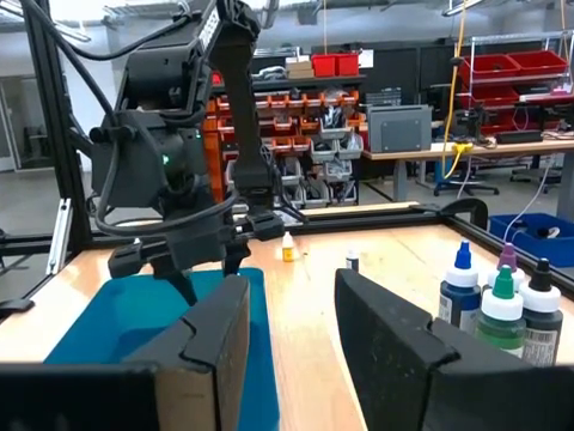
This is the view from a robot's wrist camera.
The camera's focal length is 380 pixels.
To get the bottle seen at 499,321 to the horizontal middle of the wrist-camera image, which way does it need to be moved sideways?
Left
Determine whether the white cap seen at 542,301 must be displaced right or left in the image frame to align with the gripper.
Left
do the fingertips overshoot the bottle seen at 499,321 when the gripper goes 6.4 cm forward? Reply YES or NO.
NO
